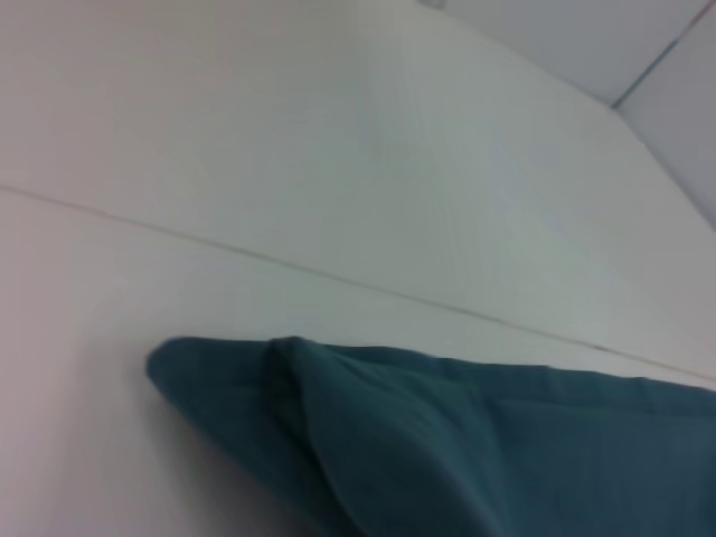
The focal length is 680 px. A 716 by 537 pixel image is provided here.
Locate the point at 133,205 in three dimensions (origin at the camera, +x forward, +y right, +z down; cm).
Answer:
(32.2, -10.2, -3.2)

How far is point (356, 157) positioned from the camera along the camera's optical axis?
1.589ft

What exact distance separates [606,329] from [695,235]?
0.41 metres

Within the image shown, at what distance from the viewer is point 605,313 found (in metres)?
0.54

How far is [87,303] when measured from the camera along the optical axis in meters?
0.27

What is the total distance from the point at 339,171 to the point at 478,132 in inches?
10.08

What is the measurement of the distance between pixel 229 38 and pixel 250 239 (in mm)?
216

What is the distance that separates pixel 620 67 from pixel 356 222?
2.587 ft

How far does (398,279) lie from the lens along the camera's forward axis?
407mm

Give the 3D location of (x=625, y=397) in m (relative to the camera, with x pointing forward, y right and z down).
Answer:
(0.447, 0.179, 0.081)

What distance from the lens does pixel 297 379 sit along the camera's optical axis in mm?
289

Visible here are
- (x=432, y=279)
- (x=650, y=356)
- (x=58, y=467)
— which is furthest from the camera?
(x=650, y=356)

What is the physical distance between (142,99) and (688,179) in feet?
2.71

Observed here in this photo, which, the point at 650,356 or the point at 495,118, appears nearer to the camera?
the point at 650,356

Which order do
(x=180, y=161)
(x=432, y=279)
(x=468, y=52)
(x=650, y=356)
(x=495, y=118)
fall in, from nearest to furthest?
(x=180, y=161) → (x=432, y=279) → (x=650, y=356) → (x=495, y=118) → (x=468, y=52)

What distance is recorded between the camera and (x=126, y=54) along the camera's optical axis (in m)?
0.41

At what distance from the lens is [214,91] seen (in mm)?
437

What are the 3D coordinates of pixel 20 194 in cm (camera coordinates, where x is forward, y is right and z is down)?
(28.9, -13.8, -3.3)

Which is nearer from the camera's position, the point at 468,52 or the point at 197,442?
the point at 197,442

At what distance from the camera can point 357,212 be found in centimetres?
43.4

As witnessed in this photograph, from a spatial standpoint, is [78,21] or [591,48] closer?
[78,21]

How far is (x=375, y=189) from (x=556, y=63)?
2.175ft

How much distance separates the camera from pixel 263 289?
0.33m
